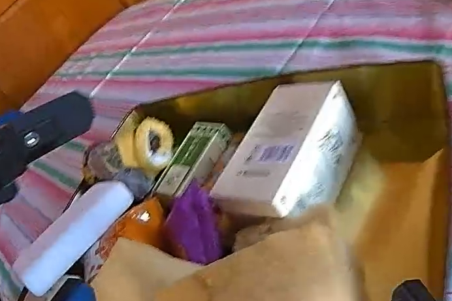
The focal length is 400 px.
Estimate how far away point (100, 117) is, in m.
0.498
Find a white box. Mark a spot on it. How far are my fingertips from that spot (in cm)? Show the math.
Where the fingertips would meet: at (246, 280), depth ≈ 12.9 cm
White box: at (293, 158), depth ≈ 21.6 cm
Ahead = object depth - fingertip depth = 21.6 - 12.9 = 8.7 cm
Right of the fingertips ≈ 2.6 cm
Down from the fingertips ≈ -4.3 cm
Straight-line distance = sqrt(ahead^2 + right^2 + down^2) = sqrt(8.7^2 + 2.6^2 + (-4.3)^2) = 10.0 cm
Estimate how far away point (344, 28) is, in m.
0.372
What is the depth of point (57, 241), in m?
0.238
